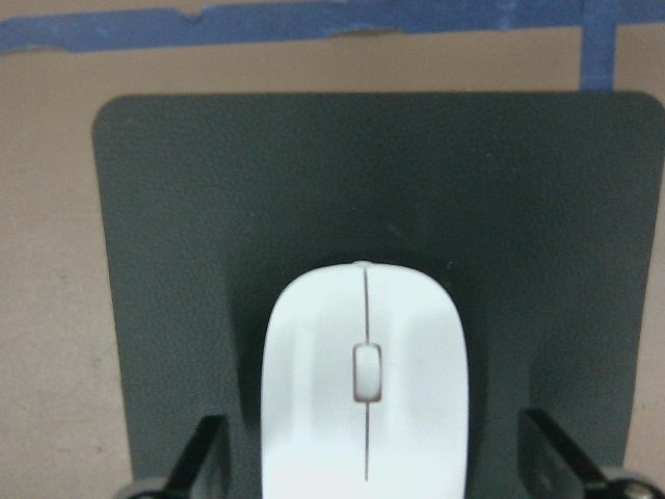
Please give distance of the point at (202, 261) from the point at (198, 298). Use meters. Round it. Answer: 0.01
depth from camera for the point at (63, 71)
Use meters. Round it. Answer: 0.13
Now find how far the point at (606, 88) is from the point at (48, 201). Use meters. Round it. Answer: 0.16
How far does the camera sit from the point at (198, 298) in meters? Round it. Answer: 0.15
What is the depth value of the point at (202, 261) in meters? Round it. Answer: 0.14
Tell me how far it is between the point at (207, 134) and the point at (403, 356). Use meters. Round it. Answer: 0.08
